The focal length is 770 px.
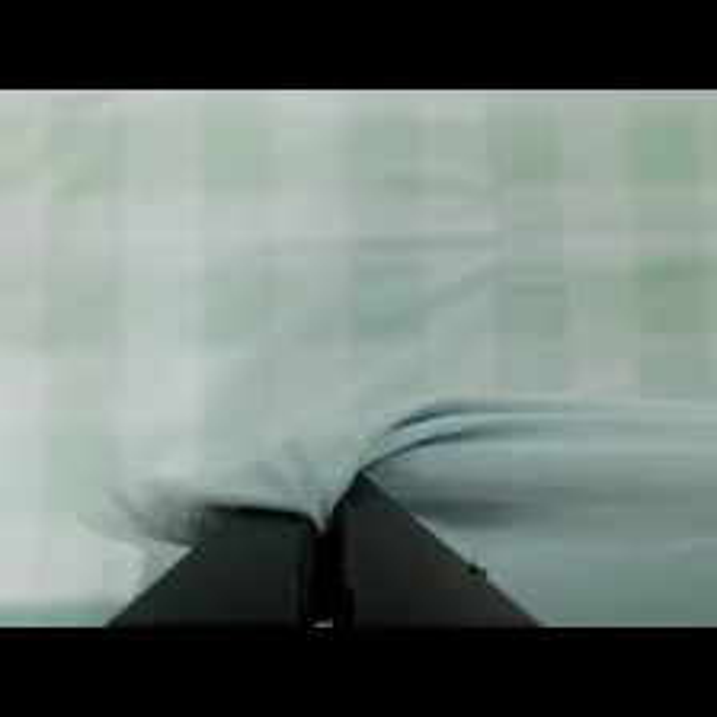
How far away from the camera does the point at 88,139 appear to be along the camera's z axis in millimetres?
389

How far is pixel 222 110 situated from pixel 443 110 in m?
0.114

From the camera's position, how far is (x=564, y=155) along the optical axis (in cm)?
40.0

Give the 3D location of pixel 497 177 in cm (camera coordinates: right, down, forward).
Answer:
(8.4, -10.0, 39.7)

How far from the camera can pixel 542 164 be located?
15.69 inches

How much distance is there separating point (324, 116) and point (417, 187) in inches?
2.37

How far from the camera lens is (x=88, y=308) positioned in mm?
380

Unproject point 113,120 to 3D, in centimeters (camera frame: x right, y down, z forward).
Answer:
(-11.2, -12.8, 39.0)

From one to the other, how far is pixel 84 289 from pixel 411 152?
0.588 ft

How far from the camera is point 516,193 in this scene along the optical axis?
396mm

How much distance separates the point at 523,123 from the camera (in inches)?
15.80

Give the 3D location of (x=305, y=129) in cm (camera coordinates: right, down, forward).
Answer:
(-1.5, -12.4, 39.5)

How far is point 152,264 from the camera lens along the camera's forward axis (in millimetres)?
384

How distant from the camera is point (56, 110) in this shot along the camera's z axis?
1.278ft

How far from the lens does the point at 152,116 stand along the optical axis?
391 millimetres

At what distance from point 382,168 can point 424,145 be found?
0.082 feet

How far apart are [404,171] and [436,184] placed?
0.018 meters

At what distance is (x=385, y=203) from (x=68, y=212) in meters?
0.159
